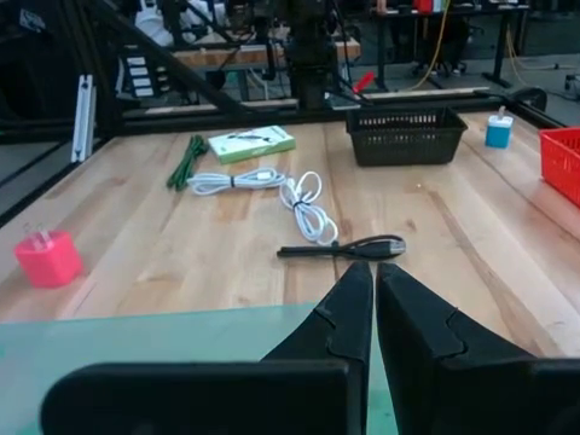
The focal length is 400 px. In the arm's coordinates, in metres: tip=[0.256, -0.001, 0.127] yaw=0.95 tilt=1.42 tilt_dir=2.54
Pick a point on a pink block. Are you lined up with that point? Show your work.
Pink block: at (50, 264)
Where the gripper would land if lowered vertically: below the picture
Gap right in the picture ≈ -0.268 m
Gap up in the picture ≈ 0.179 m
Picture right, in the arm's axes = (cos(yaw), sin(yaw)) = (cos(0.95), sin(0.95)) = (0.582, 0.813)
Picture up, in the arm's axes = (-sin(yaw), cos(yaw)) = (-0.813, 0.582)
Move = gap right × picture right + gap up × picture up = -0.268 × (0.582, 0.813) + 0.179 × (-0.813, 0.582) = (-0.302, -0.114) m
Target = tip + move = (0.256, -0.001) + (-0.302, -0.114) = (-0.046, -0.115) m
Length of the move = √((-0.302)² + (-0.114)²) = 0.323 m
Lined up (within 0.02 m)? 0.323 ≥ 0.02, so no
